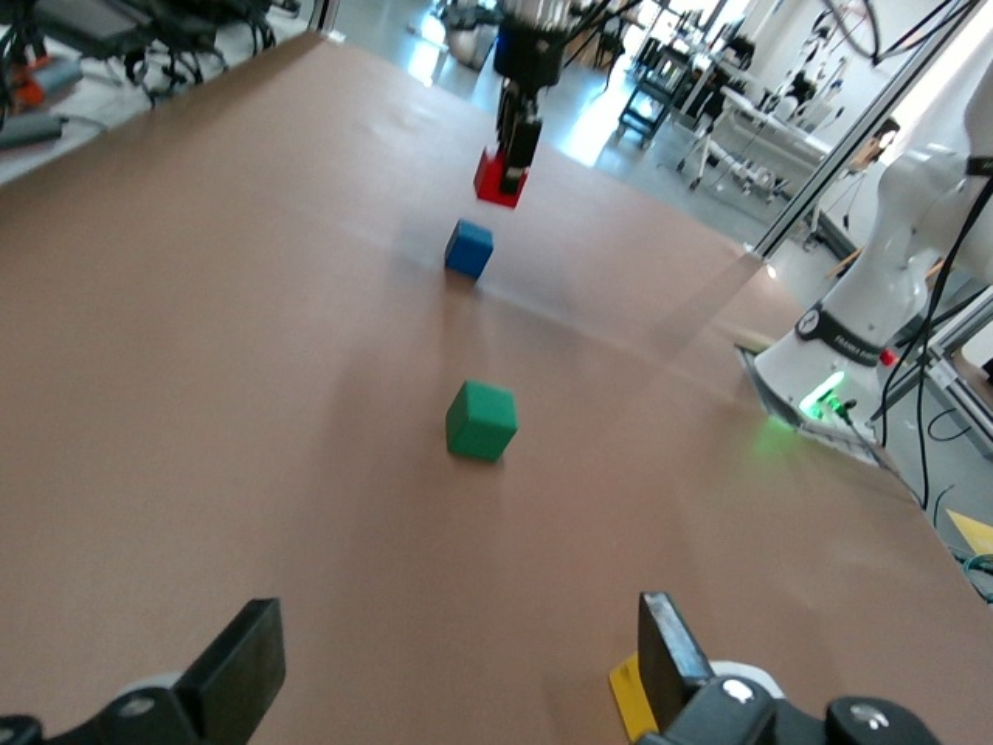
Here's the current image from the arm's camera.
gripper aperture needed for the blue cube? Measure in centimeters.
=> 5
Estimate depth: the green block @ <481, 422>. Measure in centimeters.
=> 53
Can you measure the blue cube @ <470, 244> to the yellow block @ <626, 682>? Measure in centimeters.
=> 54
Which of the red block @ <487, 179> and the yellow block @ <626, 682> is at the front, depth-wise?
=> yellow block
